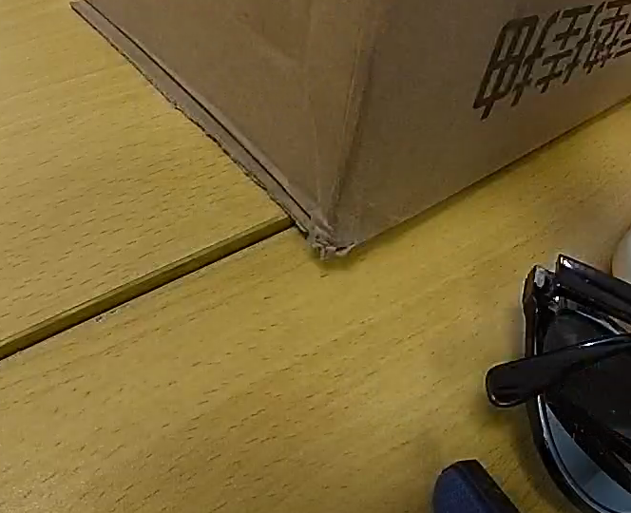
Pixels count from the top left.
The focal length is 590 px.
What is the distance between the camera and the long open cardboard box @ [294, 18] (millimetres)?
About 115 millimetres from the camera.
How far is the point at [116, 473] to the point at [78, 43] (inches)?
Estimated: 6.7 inches.
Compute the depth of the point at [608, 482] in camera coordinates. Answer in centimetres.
Roughly 12.0 centimetres from the viewpoint.
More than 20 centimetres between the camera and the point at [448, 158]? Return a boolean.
false
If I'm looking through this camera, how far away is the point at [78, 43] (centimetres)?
Estimated at 20.6 centimetres.
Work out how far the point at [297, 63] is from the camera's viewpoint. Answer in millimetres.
122 millimetres, roughly.
